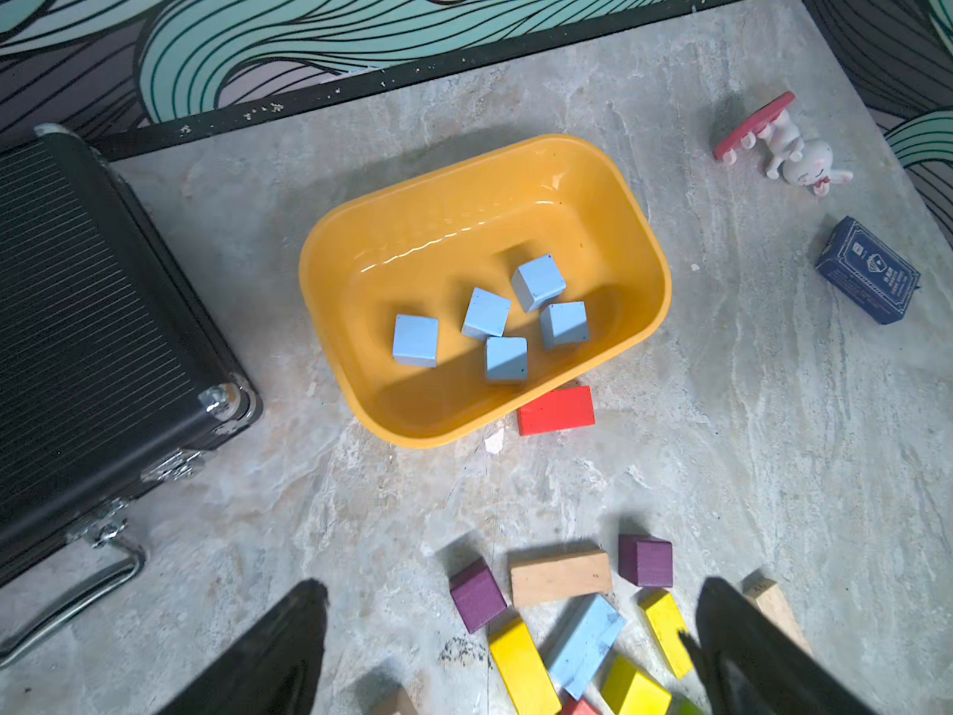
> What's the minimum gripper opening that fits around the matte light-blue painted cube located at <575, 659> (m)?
roughly 0.033 meters
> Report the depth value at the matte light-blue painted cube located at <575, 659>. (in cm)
Roughly 28.2 centimeters from the viewpoint.
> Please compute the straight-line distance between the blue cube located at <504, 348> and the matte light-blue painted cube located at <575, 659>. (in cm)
Straight line: 21.2 centimeters.
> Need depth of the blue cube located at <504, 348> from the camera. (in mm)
Its depth is about 301 millimeters.
